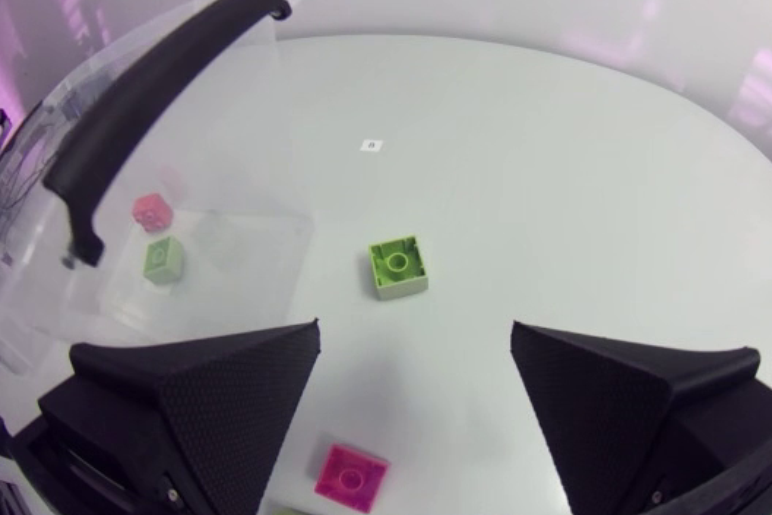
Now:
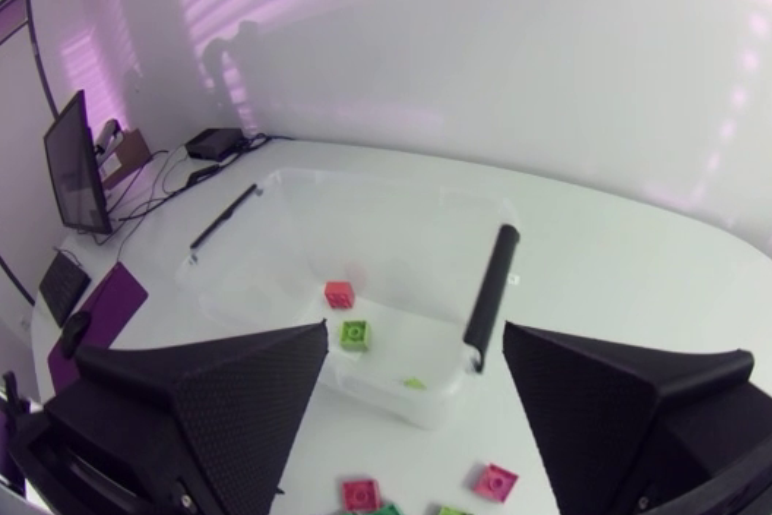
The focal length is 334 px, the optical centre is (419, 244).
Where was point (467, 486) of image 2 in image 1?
[312, 476]
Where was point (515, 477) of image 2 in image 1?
[382, 468]
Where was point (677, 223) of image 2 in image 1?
[613, 80]
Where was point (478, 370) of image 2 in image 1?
[95, 265]
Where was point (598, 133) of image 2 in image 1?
out of view
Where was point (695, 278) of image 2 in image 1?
[649, 140]
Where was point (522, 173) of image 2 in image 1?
[403, 37]
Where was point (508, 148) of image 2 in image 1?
[381, 11]
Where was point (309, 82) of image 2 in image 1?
out of view
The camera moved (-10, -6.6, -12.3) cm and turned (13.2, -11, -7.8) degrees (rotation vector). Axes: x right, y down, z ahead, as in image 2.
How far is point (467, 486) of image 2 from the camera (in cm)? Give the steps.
Same point in image 1: (312, 476)
Lens distortion: too large to triangulate
Depth by eye ≈ 25.7 cm
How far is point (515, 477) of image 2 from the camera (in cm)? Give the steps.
Same point in image 1: (382, 468)
Lens distortion: too large to triangulate
Depth by eye ≈ 24.1 cm
